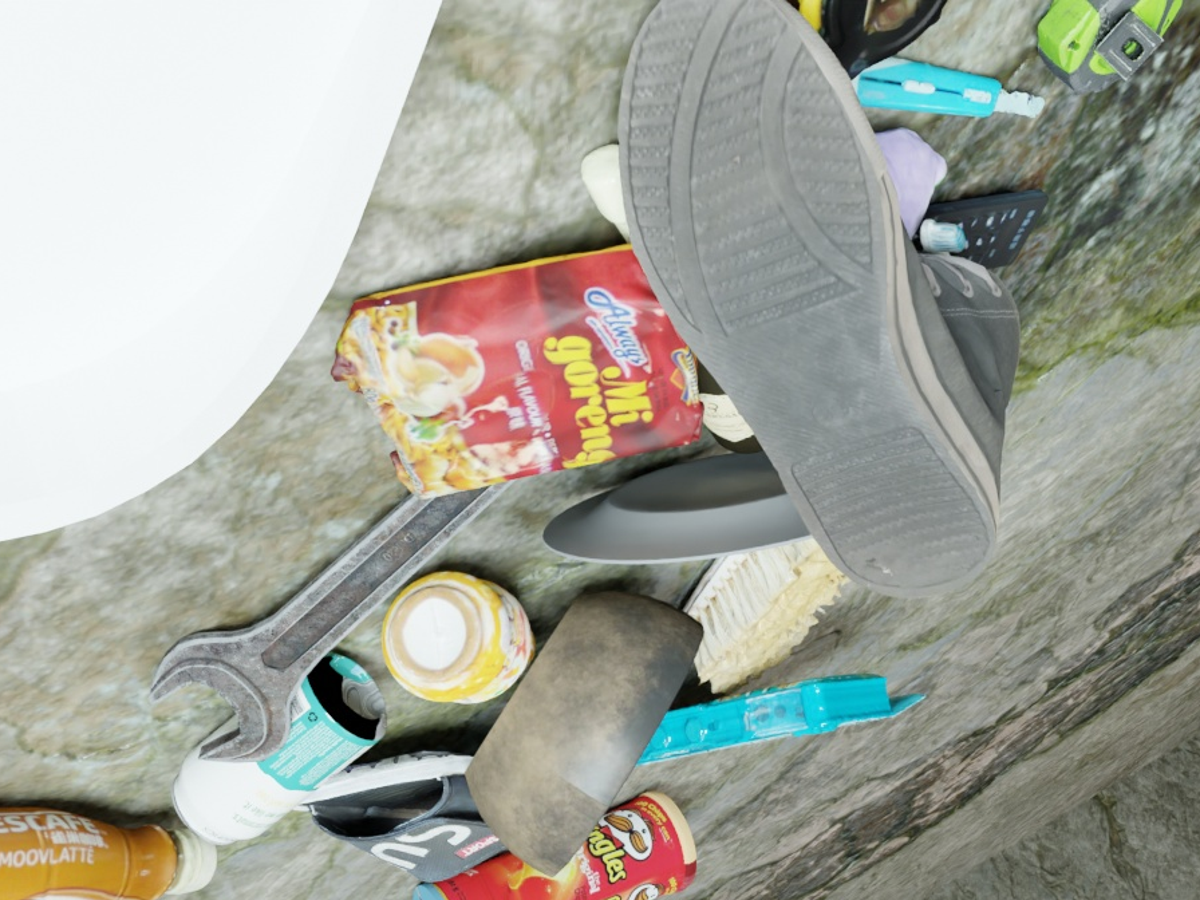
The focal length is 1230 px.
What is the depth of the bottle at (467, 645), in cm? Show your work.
Endpoints: (381, 637), (534, 637)
Physical span ≈ 7.8 cm
Span in pixels = 534 - 381 = 153 px
Distance from the camera = focal length · physical span / span in pixels = 1230 · 7.8 / 153 = 62.7 cm
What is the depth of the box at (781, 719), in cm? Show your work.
Endpoints: (649, 741), (923, 694)
Physical span ≈ 19.6 cm
Span in pixels = √((923 - 649)² + (741 - 694)²) = 278 px
Distance from the camera = focal length · physical span / span in pixels = 1230 · 19.6 / 278 = 86.7 cm
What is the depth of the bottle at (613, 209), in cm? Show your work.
Endpoints: (593, 148), (737, 452)
Physical span ≈ 14.2 cm
Span in pixels = √((737 - 593)² + (452 - 148)²) = 336 px
Distance from the camera = focal length · physical span / span in pixels = 1230 · 14.2 / 336 = 52.0 cm
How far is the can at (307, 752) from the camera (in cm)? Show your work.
Endpoints: (182, 822), (377, 686)
Physical span ≈ 11.8 cm
Span in pixels = √((377 - 182)² + (822 - 686)²) = 238 px
Distance from the camera = focal length · physical span / span in pixels = 1230 · 11.8 / 238 = 61.0 cm
